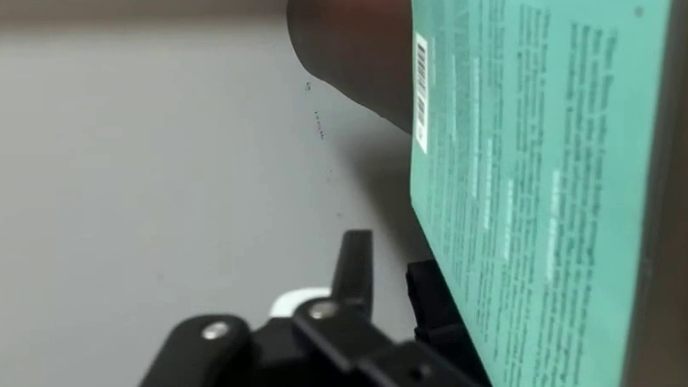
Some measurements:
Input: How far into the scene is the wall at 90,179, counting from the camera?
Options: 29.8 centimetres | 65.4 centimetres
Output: 65.4 centimetres
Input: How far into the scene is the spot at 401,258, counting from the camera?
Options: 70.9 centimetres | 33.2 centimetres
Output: 70.9 centimetres
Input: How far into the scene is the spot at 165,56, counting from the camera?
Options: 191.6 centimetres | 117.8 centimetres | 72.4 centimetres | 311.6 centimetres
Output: 72.4 centimetres
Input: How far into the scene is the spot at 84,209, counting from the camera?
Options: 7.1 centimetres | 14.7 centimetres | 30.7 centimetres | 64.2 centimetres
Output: 64.2 centimetres
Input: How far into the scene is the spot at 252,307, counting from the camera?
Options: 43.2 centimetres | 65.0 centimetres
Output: 65.0 centimetres
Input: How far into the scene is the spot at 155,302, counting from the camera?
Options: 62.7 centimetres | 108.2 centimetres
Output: 62.7 centimetres
